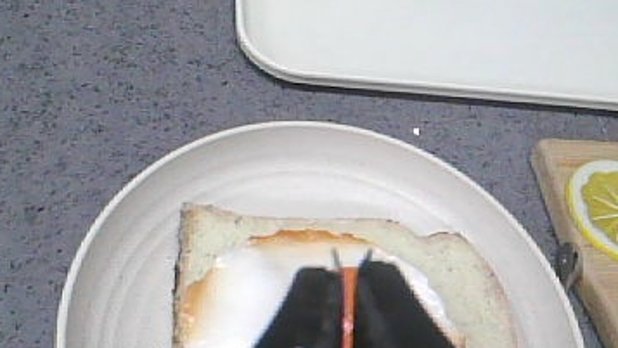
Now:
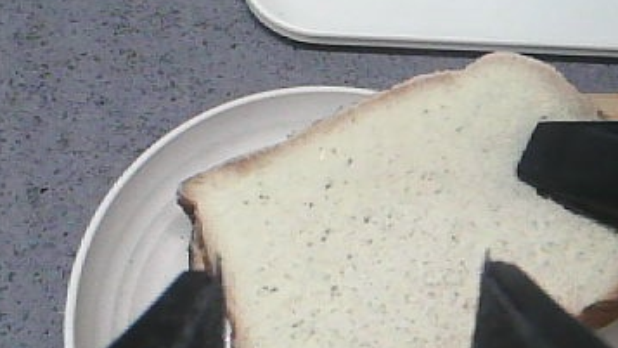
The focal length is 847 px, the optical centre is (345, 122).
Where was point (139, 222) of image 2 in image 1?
[129, 241]
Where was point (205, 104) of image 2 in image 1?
[195, 135]
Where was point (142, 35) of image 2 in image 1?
[140, 70]
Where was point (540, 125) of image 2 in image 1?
moved
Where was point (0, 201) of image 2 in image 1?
out of view
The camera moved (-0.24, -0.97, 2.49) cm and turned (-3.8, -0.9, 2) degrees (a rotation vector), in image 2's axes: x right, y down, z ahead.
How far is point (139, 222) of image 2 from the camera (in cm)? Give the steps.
In image 1: (129, 241)
Lens distortion: small
Without the rotation = (129, 241) rotated by (3.8, 0.9, -2) degrees = (148, 191)
Disparity in y = 191 - 222 = -31 px
Pixels from centre = 191 - 122 = 69 px
Depth = (focal length * move down - pixels from centre * move ahead) / disparity = (847 * (-0.97) - 69 * 2.49) / (-31) = (-821.59 - 171.81) / (-31) = -993.4 / (-31) = 32.0 cm
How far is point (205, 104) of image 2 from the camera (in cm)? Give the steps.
In image 1: (195, 135)
Lens distortion: small
Without the rotation = (195, 135) rotated by (3.8, 0.9, -2) degrees = (208, 84)
Disparity in y = 84 - 104 = -20 px
Pixels from centre = 84 - 122 = -38 px
Depth = (focal length * move down - pixels from centre * move ahead) / disparity = (847 * (-0.97) - (-38) * 2.49) / (-20) = (-821.59 - (-94.62)) / (-20) = -726.97 / (-20) = 36.3 cm
